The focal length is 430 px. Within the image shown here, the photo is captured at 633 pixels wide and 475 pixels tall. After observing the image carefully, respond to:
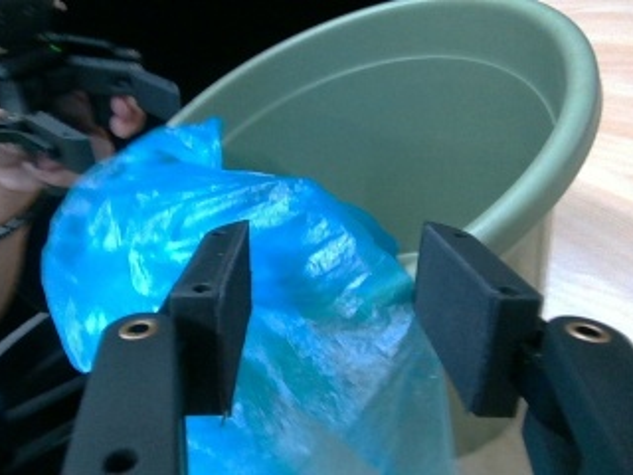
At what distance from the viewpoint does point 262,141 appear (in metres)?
0.284

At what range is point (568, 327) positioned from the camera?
73mm

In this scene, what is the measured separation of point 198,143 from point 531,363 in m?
0.176

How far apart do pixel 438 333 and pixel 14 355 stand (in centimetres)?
54.2

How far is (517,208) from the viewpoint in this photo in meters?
0.118

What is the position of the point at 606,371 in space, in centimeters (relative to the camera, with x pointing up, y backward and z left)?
(-1.9, -6.2, -4.1)

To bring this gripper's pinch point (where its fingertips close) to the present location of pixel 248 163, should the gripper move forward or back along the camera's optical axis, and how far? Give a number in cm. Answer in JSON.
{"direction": "forward", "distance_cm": 16.9}

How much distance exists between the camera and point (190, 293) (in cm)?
7.1

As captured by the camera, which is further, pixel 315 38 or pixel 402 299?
pixel 315 38

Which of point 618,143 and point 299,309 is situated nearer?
point 299,309

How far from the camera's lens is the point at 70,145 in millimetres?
211

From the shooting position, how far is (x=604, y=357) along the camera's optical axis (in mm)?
65

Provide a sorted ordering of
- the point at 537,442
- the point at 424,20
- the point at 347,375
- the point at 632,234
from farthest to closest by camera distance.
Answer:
the point at 632,234 → the point at 424,20 → the point at 347,375 → the point at 537,442

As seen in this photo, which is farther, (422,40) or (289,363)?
(422,40)

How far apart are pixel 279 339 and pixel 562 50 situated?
0.146m

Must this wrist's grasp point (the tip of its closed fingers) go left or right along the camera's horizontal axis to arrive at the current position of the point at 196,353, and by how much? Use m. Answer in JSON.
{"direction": "left", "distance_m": 0.023}

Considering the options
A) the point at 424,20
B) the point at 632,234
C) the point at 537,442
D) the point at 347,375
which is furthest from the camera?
the point at 632,234

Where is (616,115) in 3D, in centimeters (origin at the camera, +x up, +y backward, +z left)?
(10.6, -38.9, -26.1)

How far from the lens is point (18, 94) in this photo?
237mm

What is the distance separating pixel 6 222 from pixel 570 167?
16.87 inches

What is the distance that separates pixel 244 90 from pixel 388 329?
0.663 ft

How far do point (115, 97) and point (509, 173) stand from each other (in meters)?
0.253

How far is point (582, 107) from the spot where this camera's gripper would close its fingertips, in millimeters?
100

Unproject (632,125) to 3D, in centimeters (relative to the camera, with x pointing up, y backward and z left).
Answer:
(9.4, -37.5, -26.4)

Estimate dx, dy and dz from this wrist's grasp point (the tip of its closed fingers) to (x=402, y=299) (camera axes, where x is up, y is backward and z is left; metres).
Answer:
(-0.009, -0.007, -0.021)

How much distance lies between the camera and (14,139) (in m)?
0.225

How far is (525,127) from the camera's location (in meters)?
0.211
